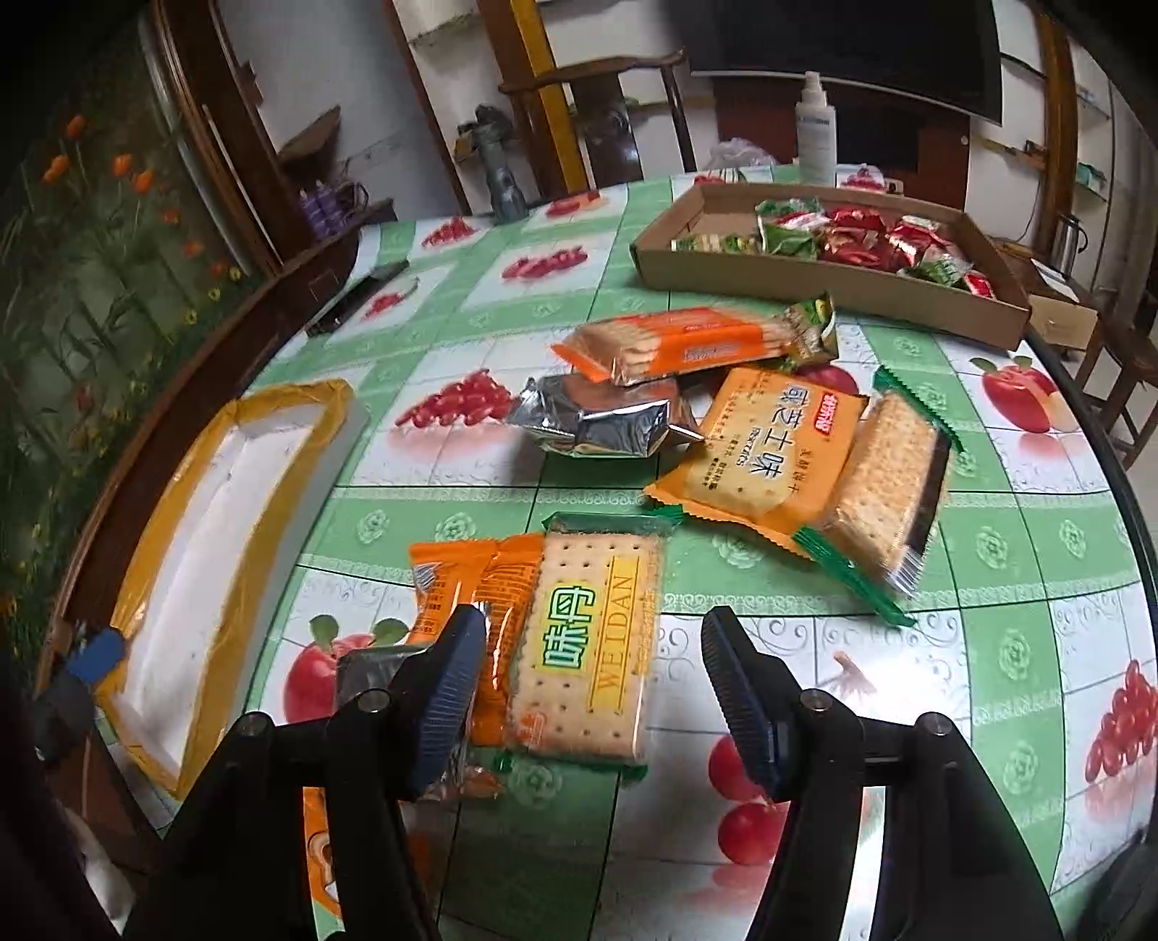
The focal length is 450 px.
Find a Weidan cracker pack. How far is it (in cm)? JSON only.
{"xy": [590, 640], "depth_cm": 14.4}
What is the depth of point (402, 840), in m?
0.044
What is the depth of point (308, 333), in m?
0.456
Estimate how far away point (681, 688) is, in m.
0.146
